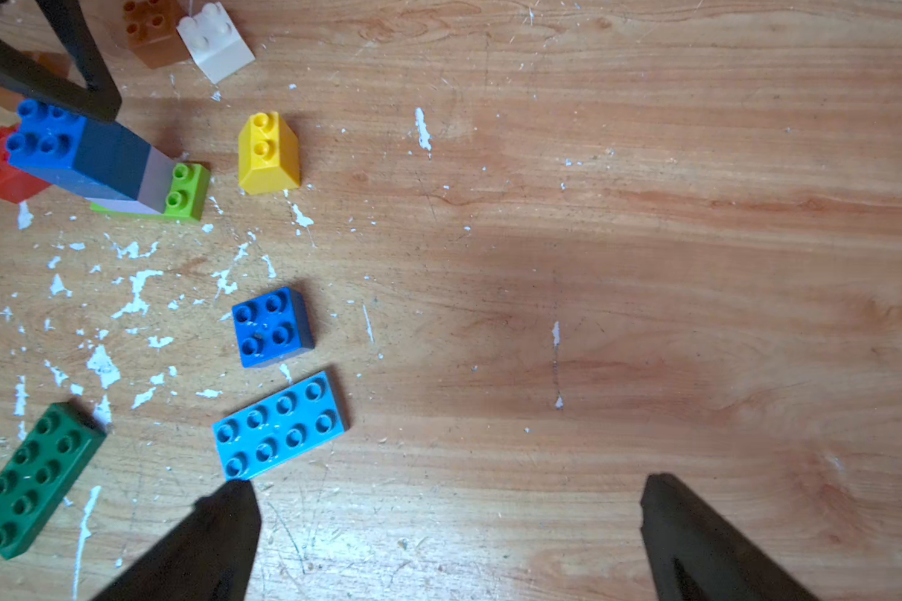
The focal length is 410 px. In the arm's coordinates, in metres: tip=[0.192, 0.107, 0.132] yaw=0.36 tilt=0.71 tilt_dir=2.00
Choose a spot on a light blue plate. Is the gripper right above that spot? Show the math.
Light blue plate: pixel (281, 425)
Going straight down, the gripper lands at: (463, 430)
Offset right in the picture ≈ -0.093 m
Offset up in the picture ≈ 0.002 m
Picture right, in the arm's axes = (cos(yaw), sin(yaw)) = (cos(0.36), sin(0.36)) = (0.936, 0.352)
Picture up, in the arm's axes = (-sin(yaw), cos(yaw)) = (-0.352, 0.936)
Move = offset right × picture right + offset up × picture up = -0.093 × (0.936, 0.352) + 0.002 × (-0.352, 0.936) = (-0.088, -0.031) m
New position = tip + move = (0.192, 0.107) + (-0.088, -0.031) = (0.104, 0.076) m
Distance to move = √((-0.088)² + (-0.031)²) = 0.093 m
Lined up (within 0.02 m)? 0.093 ≥ 0.02, so no
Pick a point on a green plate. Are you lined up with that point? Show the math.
Green plate: pixel (34, 477)
Going straight down, the gripper lands at: (463, 430)
Offset right in the picture ≈ -0.217 m
Offset up in the picture ≈ -0.024 m
Picture right, in the arm's axes = (cos(yaw), sin(yaw)) = (cos(0.36), sin(0.36)) = (0.936, 0.352)
Picture up, in the arm's axes = (-sin(yaw), cos(yaw)) = (-0.352, 0.936)
Move = offset right × picture right + offset up × picture up = -0.217 × (0.936, 0.352) + (-0.024) × (-0.352, 0.936) = (-0.195, -0.099) m
New position = tip + move = (0.192, 0.107) + (-0.195, -0.099) = (-0.003, 0.008) m
Distance to move = √((-0.195)² + (-0.099)²) = 0.219 m
Lined up (within 0.02 m)? 0.219 ≥ 0.02, so no
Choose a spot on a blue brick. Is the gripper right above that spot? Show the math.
Blue brick: pixel (273, 326)
Going straight down, the gripper lands at: (463, 430)
Offset right in the picture ≈ -0.098 m
Offset up in the picture ≈ 0.049 m
Picture right, in the arm's axes = (cos(yaw), sin(yaw)) = (cos(0.36), sin(0.36)) = (0.936, 0.352)
Picture up, in the arm's axes = (-sin(yaw), cos(yaw)) = (-0.352, 0.936)
Move = offset right × picture right + offset up × picture up = -0.098 × (0.936, 0.352) + 0.049 × (-0.352, 0.936) = (-0.109, 0.011) m
New position = tip + move = (0.192, 0.107) + (-0.109, 0.011) = (0.083, 0.118) m
Distance to move = √((-0.109)² + 0.011²) = 0.110 m
Lined up (within 0.02 m)? 0.110 ≥ 0.02, so no
